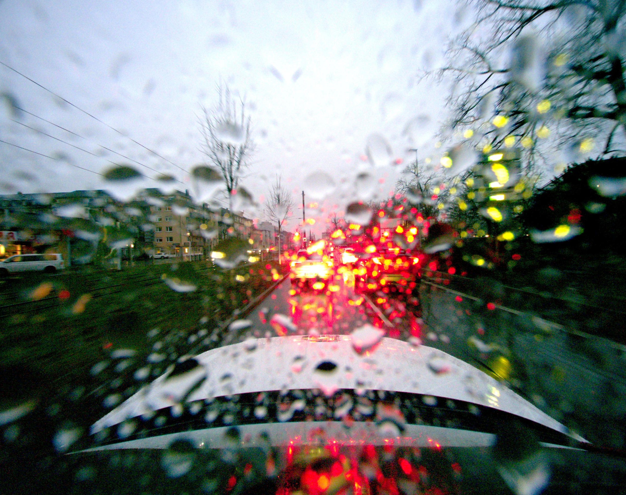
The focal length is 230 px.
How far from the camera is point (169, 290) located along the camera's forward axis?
8443mm

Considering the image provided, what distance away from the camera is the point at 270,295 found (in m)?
7.37

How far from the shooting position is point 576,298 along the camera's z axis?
598 cm

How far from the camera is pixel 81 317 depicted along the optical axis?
17.0 feet

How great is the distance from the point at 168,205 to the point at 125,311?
67545 mm

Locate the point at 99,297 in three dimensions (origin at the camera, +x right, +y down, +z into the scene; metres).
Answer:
(-6.85, 1.58, 7.35)

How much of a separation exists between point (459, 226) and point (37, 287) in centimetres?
1955

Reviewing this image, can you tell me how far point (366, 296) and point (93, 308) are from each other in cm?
755

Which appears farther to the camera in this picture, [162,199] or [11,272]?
[162,199]

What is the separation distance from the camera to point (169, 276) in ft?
43.7

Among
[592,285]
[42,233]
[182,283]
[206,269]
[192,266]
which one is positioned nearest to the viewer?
[592,285]

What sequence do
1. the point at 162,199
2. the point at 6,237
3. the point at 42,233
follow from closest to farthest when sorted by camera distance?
1. the point at 6,237
2. the point at 42,233
3. the point at 162,199

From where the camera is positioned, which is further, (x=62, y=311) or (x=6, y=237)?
(x=6, y=237)

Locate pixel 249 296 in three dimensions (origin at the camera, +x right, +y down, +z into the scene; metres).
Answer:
(-1.93, 1.40, 6.65)

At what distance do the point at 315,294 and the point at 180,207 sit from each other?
6610cm

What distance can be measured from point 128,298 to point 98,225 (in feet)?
132

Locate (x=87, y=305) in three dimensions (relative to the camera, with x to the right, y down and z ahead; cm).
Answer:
(-627, 160, 638)

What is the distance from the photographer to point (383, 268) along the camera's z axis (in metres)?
7.49

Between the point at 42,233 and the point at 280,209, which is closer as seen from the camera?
the point at 280,209

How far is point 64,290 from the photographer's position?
9.52 m

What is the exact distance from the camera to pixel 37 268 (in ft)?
77.2

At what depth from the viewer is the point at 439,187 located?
35.2 feet

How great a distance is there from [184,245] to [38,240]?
33926 millimetres
